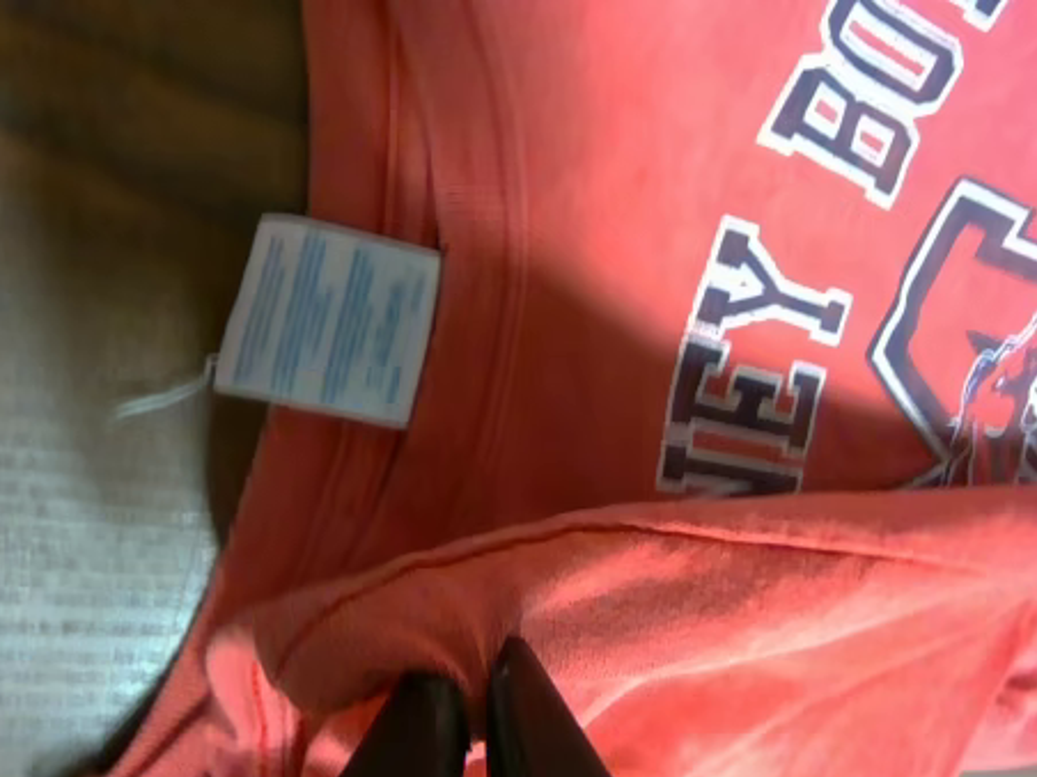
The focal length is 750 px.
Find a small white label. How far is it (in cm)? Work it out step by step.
Pixel: (326, 333)
Opposite edges: (238, 299), (425, 346)
Span in pixels = √((425 - 238)² + (346 - 299)²) = 193 px
Physical span ≈ 3.4 cm
Distance from the camera = focal length · physical span / span in pixels = 750 · 3.4 / 193 = 13.2 cm
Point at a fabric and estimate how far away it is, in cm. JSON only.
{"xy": [811, 221], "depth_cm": 16.7}
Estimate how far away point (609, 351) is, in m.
0.15
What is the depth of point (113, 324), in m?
0.12
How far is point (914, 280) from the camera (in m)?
0.18
